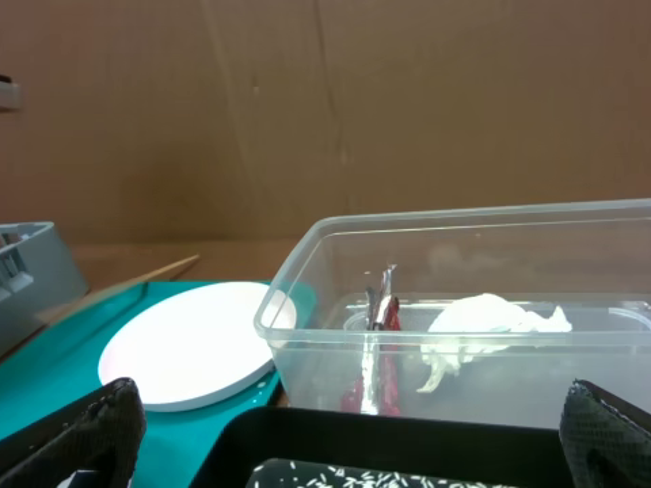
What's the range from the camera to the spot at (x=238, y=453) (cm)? Approximately 29.2 cm.
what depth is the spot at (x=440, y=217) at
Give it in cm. Approximately 40.2 cm.
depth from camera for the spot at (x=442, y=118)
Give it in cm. Approximately 55.2 cm.
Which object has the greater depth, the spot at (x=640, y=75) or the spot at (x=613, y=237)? The spot at (x=640, y=75).
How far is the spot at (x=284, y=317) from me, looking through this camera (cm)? Approximately 32.1 cm.
